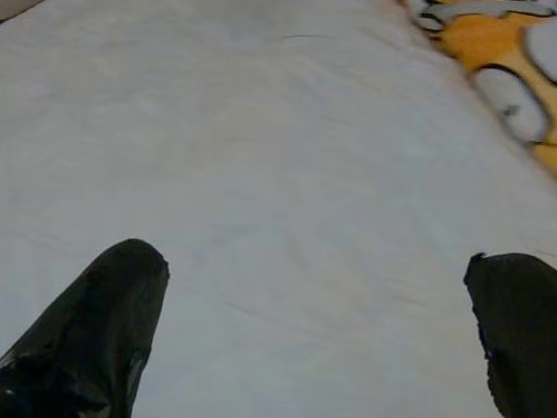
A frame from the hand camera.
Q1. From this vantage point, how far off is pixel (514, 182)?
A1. 0.361 m, roughly.

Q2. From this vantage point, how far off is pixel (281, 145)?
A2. 0.442 m, roughly.

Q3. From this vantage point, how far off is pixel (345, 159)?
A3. 0.415 m, roughly.

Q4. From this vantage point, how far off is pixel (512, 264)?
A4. 0.089 m, roughly.

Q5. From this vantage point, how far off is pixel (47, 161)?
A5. 0.466 m, roughly.

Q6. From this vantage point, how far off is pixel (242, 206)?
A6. 0.383 m, roughly.

